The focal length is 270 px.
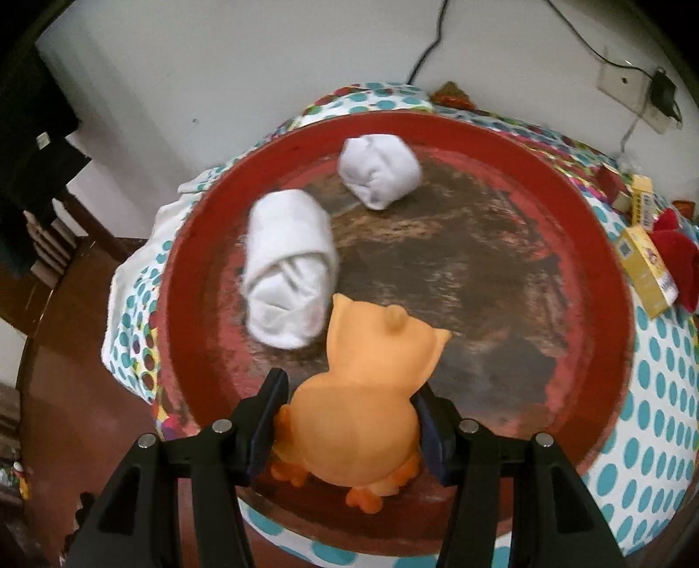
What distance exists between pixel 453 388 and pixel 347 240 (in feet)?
0.40

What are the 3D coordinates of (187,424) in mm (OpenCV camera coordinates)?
(-73, 58, 100)

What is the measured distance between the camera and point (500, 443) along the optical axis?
6.6 centimetres

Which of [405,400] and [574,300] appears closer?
[405,400]

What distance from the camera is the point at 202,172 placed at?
54.5cm

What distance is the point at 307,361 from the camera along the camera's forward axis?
0.490 ft

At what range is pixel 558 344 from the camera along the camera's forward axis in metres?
0.13

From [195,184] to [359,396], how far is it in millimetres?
623

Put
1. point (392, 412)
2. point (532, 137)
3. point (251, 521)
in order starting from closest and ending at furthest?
point (392, 412) < point (251, 521) < point (532, 137)

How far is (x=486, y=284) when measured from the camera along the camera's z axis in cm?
15.9

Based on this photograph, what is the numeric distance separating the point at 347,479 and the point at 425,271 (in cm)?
13.2

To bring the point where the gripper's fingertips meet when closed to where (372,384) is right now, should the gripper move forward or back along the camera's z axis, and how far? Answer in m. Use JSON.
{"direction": "back", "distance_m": 0.043}

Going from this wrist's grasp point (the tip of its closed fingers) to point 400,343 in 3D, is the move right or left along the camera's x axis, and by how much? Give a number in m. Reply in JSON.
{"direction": "right", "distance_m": 0.019}

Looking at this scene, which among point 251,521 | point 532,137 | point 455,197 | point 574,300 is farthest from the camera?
point 532,137

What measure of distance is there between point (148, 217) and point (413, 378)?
3.787 ft

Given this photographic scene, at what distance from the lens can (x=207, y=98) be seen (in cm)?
36.7

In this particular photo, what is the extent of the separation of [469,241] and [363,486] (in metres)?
0.17

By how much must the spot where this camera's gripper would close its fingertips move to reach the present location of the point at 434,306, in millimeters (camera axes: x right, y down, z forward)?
(55, -32, 26)

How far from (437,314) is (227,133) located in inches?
21.90

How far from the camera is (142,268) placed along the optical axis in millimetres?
394

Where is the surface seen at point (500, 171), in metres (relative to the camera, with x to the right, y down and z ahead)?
(0.152, -0.126, 0.206)

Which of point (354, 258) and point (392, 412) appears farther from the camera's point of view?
point (354, 258)

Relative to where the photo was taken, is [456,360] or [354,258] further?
[354,258]

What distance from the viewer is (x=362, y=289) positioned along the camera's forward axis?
167mm

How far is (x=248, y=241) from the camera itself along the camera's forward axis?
13.2 centimetres

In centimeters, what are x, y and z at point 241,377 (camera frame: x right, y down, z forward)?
(-6.2, 4.6, 14.8)

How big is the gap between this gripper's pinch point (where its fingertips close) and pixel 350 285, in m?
0.06
